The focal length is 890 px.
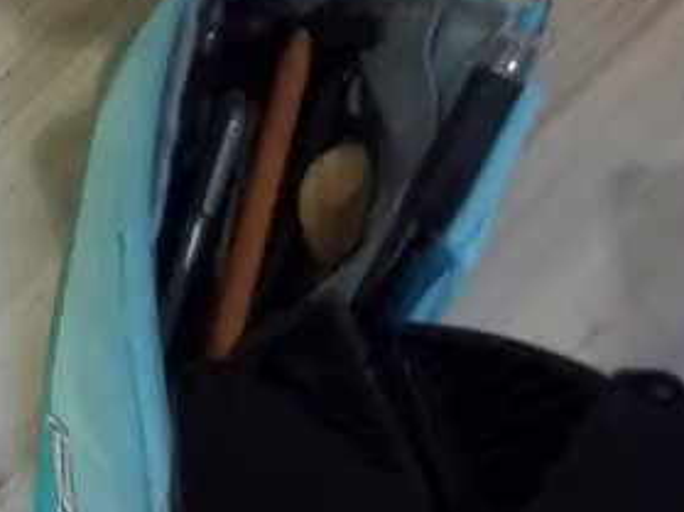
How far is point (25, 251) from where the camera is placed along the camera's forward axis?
0.982 feet

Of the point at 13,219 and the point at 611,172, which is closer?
the point at 13,219

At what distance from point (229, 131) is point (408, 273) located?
0.076 metres

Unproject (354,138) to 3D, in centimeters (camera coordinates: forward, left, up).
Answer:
(30.4, -0.3, 3.9)

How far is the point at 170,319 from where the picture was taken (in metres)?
0.280

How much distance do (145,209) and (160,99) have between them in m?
0.029

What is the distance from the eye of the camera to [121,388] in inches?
9.16

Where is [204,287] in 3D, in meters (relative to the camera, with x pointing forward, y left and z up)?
(0.286, 0.044, -0.010)

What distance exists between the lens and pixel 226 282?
28.3 cm

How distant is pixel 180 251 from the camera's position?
0.280 metres

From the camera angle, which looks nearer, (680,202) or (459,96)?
(459,96)

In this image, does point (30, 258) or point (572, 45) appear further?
point (572, 45)

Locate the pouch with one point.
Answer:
(116, 339)

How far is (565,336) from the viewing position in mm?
365

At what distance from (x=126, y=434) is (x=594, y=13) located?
23.3 cm

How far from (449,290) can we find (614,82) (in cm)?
14.6

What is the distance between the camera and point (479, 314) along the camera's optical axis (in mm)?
355

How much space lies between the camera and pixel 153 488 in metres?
0.227
